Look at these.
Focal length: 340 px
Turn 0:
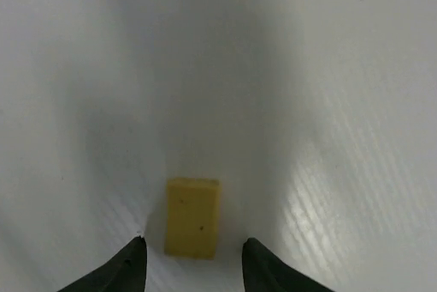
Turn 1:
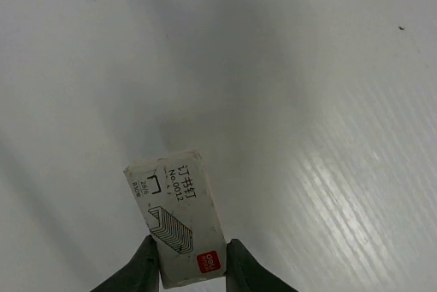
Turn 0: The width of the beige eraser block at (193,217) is two centimetres.
